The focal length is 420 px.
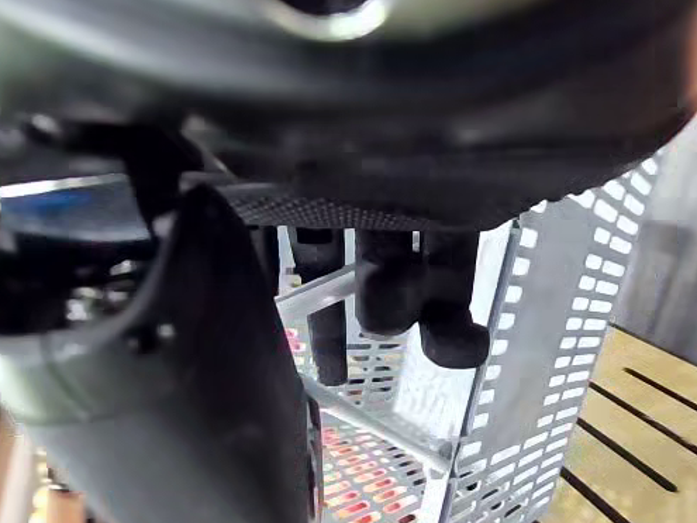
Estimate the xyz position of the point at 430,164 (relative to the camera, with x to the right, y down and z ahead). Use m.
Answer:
(0.012, -0.014, 0.061)

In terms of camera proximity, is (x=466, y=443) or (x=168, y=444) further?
(x=466, y=443)

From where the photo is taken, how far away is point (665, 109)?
0.062 metres

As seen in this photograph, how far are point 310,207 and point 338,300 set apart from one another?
72 mm

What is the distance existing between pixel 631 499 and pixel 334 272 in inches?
18.87

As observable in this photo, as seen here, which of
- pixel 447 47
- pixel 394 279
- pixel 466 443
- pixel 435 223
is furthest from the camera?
pixel 466 443

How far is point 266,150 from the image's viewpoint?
5.9 cm

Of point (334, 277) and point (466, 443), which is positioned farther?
point (466, 443)

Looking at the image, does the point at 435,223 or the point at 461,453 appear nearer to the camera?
the point at 435,223

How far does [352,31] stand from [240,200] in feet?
0.094

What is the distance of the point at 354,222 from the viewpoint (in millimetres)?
74

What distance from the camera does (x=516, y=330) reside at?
21.1cm

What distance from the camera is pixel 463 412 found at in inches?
8.13

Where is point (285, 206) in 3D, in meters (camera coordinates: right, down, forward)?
(-0.010, -0.008, 0.069)

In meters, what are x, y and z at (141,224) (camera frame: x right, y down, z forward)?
(-0.027, -0.005, 0.059)

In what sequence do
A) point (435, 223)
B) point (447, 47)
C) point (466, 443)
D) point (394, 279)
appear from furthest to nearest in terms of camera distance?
1. point (466, 443)
2. point (394, 279)
3. point (435, 223)
4. point (447, 47)

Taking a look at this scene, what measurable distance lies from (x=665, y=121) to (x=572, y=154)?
0.020 m

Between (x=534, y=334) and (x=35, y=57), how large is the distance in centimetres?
22.8

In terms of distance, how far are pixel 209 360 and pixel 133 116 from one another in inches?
1.32

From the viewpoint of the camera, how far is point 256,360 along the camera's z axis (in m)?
0.073

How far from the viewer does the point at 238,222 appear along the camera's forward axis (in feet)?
0.220

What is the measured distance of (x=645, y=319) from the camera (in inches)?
33.34

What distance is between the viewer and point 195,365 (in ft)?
0.207
